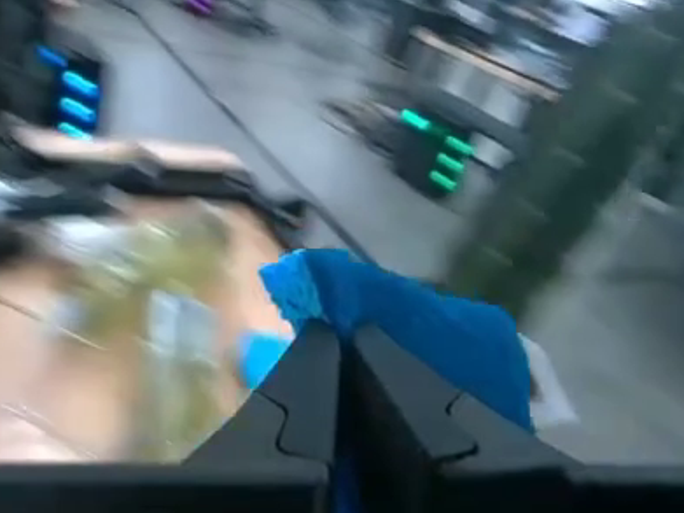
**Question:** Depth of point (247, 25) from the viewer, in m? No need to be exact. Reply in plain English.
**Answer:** In camera coordinates, point (247, 25) has a depth of 4.4 metres.

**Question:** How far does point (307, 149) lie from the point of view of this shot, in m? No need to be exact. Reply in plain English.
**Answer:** The distance between the camera and point (307, 149) comes out to 3.4 metres.

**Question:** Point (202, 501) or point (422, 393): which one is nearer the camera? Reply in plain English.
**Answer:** For point (202, 501) versus point (422, 393), closer to the camera is point (202, 501).

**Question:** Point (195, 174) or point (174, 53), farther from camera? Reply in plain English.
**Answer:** Between point (195, 174) and point (174, 53), the object deeper in the scene is point (174, 53).

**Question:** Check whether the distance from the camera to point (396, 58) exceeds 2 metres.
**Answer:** yes

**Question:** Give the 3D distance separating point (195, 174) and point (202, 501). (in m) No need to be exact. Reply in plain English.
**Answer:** The estimated distance from point (202, 501) to point (195, 174) is 0.8 metres.

